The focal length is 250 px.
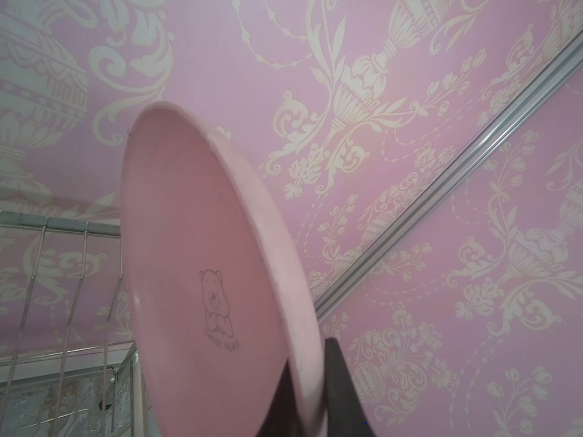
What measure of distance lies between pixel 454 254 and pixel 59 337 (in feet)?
2.28

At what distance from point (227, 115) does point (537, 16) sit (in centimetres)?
47.5

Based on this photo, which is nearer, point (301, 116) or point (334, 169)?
point (301, 116)

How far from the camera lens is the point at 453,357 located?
46.4 centimetres

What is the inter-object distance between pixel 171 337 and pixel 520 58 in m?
0.60

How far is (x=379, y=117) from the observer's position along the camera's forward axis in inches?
13.72

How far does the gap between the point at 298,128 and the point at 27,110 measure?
246 millimetres

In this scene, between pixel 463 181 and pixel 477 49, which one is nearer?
pixel 477 49

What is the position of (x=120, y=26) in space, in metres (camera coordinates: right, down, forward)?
(-0.133, -0.141, 0.201)

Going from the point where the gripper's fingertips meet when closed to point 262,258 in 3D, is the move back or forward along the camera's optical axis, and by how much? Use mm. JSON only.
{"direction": "back", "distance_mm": 26}

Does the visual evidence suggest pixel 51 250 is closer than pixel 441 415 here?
Yes

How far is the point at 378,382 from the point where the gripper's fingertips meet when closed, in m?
0.60

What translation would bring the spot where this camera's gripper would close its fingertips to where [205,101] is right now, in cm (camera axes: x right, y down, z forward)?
(-9.4, -16.1, 16.1)

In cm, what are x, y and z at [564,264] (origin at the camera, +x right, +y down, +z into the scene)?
(45.4, 7.2, 36.9)

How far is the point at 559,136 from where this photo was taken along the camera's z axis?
0.40 meters

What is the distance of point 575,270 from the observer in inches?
14.12

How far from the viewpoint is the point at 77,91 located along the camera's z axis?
0.22 meters

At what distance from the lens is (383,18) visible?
260mm

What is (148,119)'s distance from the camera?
13.3cm

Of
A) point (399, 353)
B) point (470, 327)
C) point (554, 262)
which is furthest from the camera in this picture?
point (399, 353)

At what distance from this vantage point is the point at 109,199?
11.42 inches

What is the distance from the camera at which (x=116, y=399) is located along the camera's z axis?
420 mm

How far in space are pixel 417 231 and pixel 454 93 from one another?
289 millimetres

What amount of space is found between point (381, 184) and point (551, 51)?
359mm

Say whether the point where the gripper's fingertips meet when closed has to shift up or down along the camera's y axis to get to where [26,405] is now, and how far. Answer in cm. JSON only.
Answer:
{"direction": "down", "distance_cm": 18.6}

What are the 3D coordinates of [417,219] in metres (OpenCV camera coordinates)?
(0.292, 0.002, 0.543)

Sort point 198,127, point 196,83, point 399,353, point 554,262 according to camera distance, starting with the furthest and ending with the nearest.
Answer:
point 399,353 → point 554,262 → point 196,83 → point 198,127
